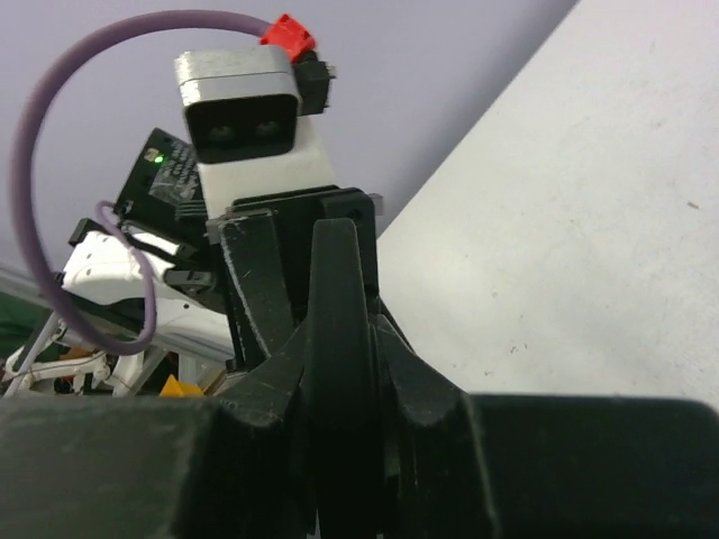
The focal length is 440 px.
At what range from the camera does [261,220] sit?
0.572 ft

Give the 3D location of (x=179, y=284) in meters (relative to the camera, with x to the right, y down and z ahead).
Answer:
(-0.135, 0.013, 0.335)

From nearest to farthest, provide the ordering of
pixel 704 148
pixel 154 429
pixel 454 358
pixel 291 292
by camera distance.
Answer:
pixel 154 429 → pixel 291 292 → pixel 704 148 → pixel 454 358

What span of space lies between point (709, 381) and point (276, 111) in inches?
16.32

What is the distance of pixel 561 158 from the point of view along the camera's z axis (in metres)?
0.587

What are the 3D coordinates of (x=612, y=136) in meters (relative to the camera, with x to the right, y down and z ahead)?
(0.317, -0.163, 0.544)

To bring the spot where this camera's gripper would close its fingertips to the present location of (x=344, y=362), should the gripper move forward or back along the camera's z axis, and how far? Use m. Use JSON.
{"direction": "back", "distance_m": 0.062}

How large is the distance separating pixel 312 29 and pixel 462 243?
383 mm

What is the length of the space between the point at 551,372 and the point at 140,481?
1.655 feet

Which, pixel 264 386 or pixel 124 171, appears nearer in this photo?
pixel 264 386

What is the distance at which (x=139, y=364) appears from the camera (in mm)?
1386

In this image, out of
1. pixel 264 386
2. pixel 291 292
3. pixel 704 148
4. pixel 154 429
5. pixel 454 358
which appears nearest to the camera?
pixel 154 429

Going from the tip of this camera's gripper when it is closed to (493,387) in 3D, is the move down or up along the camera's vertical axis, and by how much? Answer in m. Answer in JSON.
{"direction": "down", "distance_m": 0.121}

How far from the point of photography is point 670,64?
529 millimetres

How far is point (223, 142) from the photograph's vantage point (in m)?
0.182

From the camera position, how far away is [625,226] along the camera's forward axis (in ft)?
1.580

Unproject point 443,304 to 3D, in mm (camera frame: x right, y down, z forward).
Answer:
(122, 52, 629)

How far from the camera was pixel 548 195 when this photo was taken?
57.6cm

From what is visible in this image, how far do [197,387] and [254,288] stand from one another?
3.231 ft

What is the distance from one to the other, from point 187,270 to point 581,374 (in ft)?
1.280

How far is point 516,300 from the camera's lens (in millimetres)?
544

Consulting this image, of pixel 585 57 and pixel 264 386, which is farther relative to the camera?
pixel 585 57

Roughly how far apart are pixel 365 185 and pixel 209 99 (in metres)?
0.664

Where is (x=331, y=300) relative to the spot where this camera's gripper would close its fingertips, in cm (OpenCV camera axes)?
(-0.3, -1.2, -5.1)

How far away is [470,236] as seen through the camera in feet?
2.127

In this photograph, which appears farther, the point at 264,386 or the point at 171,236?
the point at 171,236

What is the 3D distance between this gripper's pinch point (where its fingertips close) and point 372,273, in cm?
4.2
